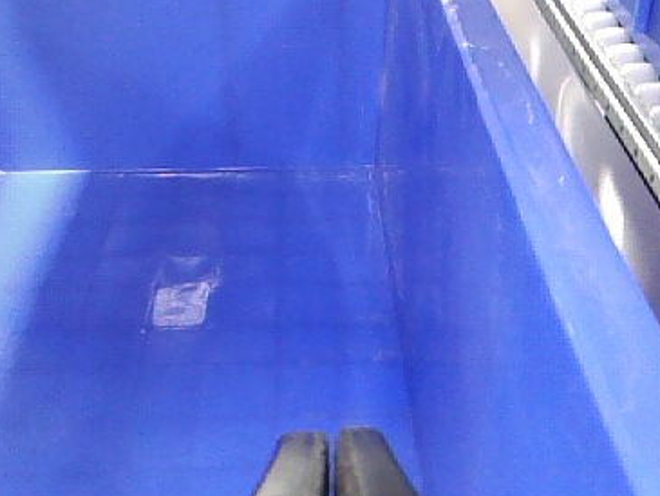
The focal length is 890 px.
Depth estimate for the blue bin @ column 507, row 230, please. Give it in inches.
8.5 inches
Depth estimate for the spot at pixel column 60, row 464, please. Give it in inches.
14.2 inches
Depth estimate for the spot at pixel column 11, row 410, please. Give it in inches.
15.2 inches
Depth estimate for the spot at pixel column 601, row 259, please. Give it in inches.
7.3 inches
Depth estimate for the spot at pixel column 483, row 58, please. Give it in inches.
10.9 inches
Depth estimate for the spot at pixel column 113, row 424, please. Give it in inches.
14.9 inches
